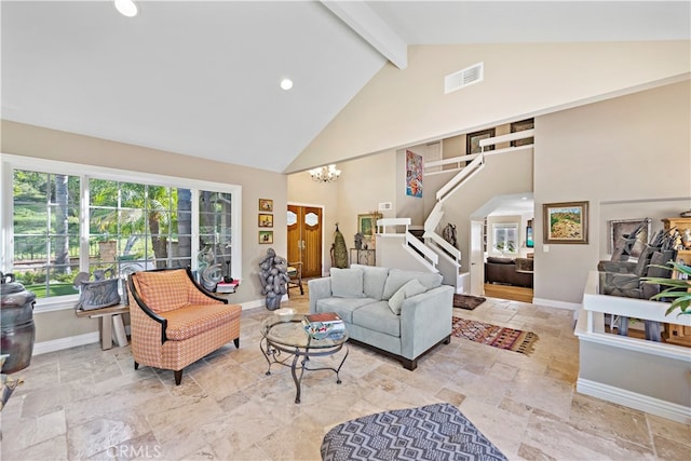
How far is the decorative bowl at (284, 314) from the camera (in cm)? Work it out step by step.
Opposite edges: (273, 315), (295, 312)
Real span ≈ 23.2 cm
Span in pixels = √((295 − 273)² + (315 − 312)²) = 22 px
Focal length ≈ 280 px
Depth = focal length × real span / span in pixels = 280 × 23.2 / 22 = 295.3 cm
